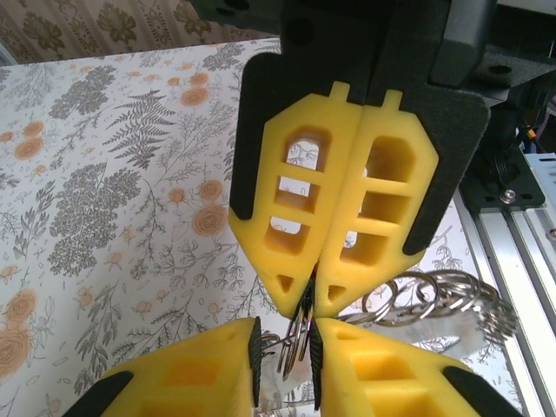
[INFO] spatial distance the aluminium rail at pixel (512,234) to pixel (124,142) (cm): 46
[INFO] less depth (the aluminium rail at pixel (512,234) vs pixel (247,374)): pixel (247,374)
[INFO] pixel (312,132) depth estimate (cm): 8
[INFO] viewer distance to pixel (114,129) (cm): 47
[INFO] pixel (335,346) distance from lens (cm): 7
